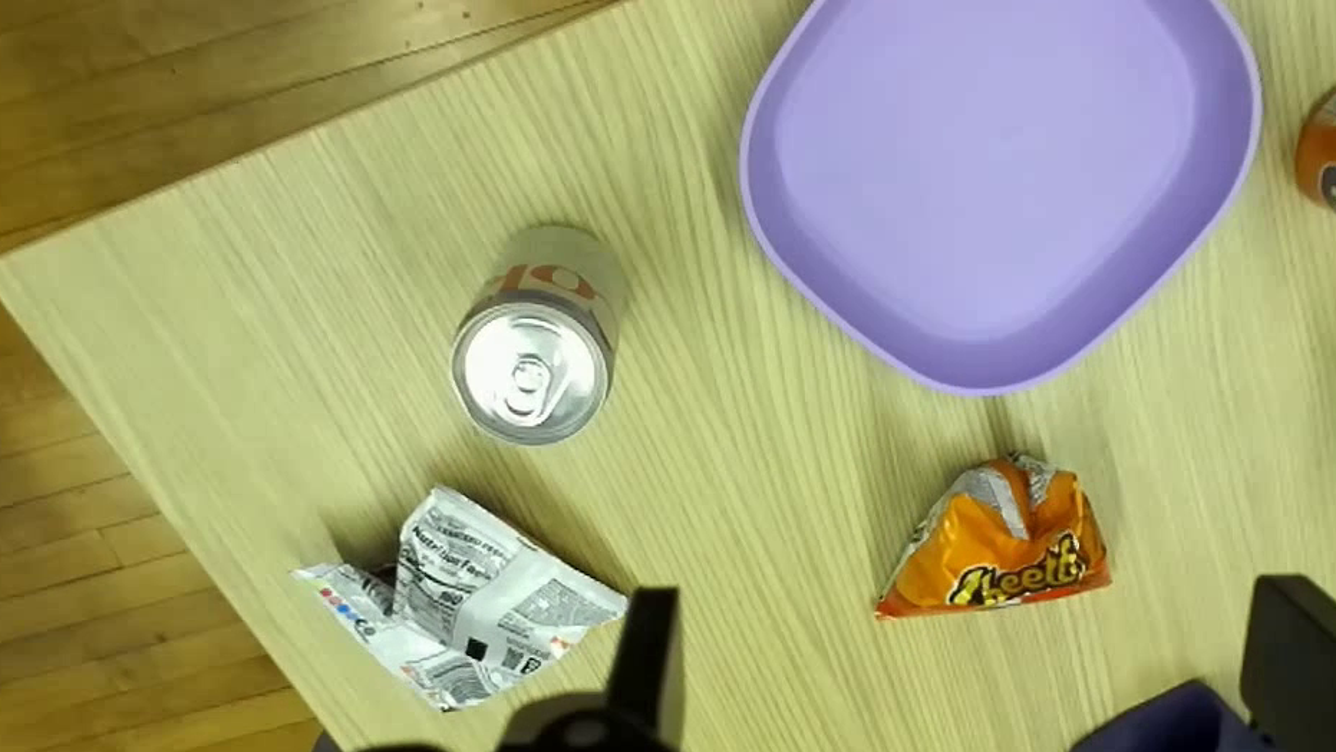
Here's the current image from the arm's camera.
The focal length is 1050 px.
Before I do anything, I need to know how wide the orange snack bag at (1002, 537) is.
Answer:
0.083 meters.
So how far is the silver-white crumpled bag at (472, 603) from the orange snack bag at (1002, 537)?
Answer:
0.248 meters.
